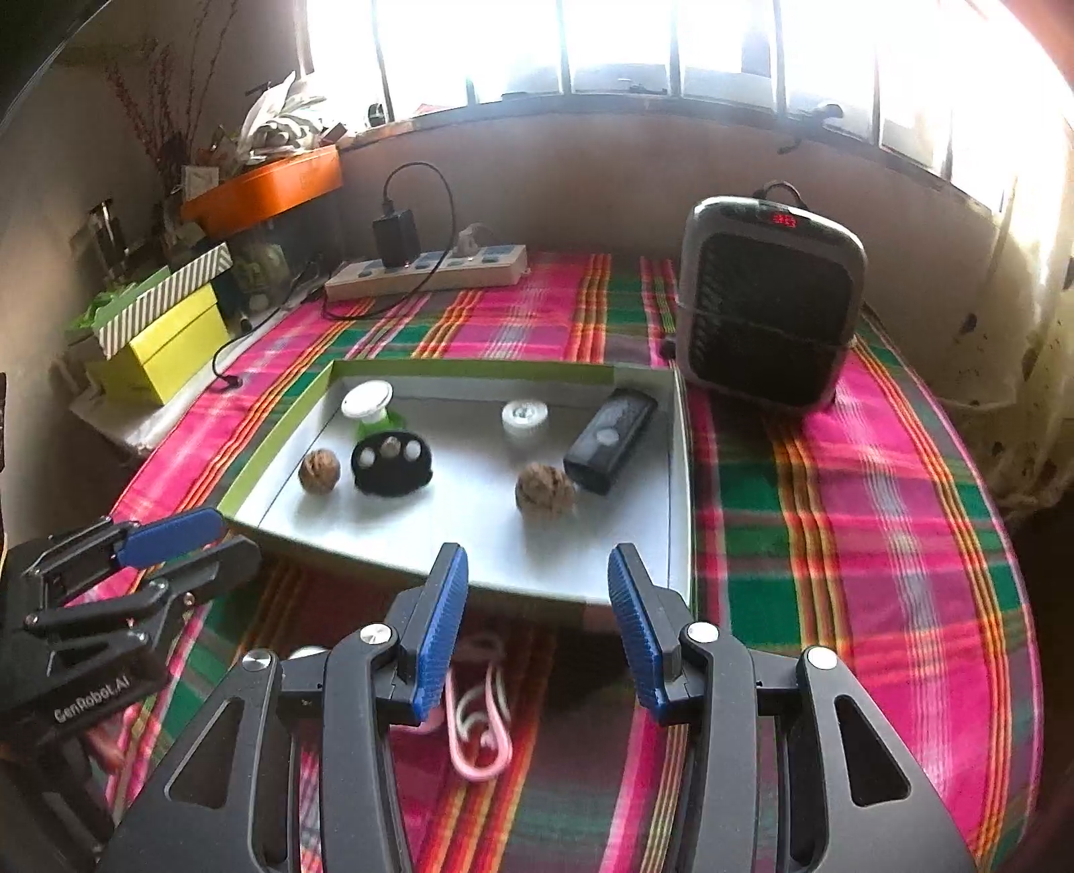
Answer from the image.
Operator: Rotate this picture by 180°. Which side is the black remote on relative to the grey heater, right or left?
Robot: right
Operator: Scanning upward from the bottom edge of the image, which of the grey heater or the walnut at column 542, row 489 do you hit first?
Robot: the walnut
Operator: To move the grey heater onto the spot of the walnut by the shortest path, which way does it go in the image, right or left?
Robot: left
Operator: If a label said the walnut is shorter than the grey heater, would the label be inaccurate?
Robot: no
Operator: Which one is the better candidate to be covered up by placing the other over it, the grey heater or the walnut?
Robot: the walnut
